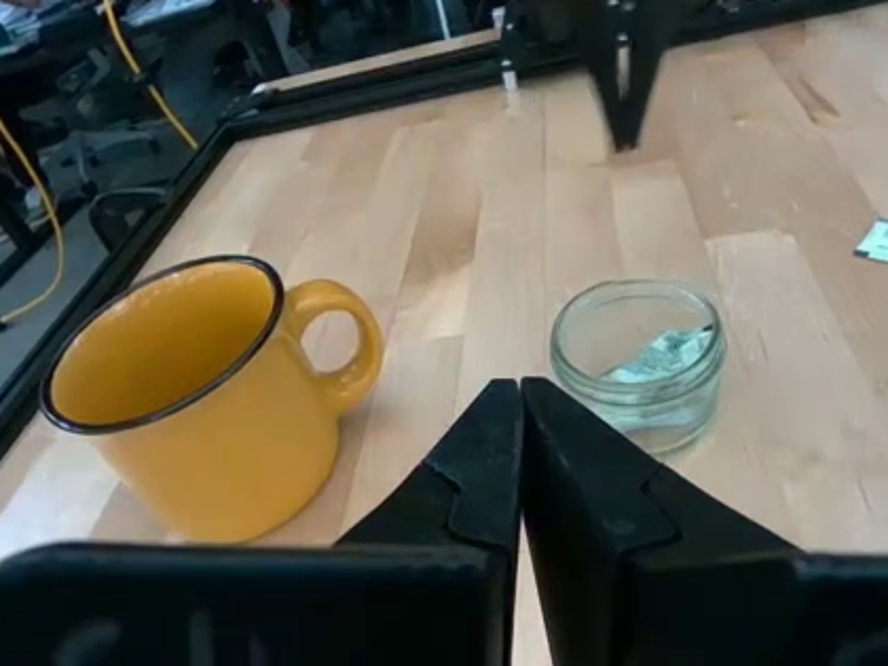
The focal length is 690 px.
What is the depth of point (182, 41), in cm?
205.8
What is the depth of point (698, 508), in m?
0.06
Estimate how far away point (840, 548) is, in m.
0.25
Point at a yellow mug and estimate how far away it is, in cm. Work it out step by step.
Position in the image: (256, 402)
Endpoints: (129, 486), (315, 281)
Size in the image = sqrt((315 - 129)**2 + (486 - 281)**2) = 277 px
Real size ~ 12.1 cm
Depth = focal length * real size / size in the image = 690 * 12.1 / 277 = 30.1 cm
